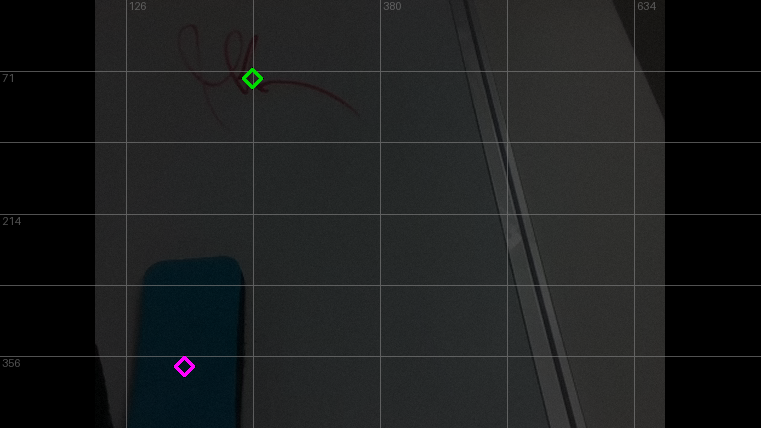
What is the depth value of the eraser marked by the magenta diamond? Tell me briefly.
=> Close to 38.8 centimetres.
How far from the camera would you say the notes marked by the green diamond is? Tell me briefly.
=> The notes marked by the green diamond sits about 53.1 centimetres away.
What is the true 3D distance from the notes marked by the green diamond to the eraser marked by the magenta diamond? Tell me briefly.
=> About 22.9 centimetres.
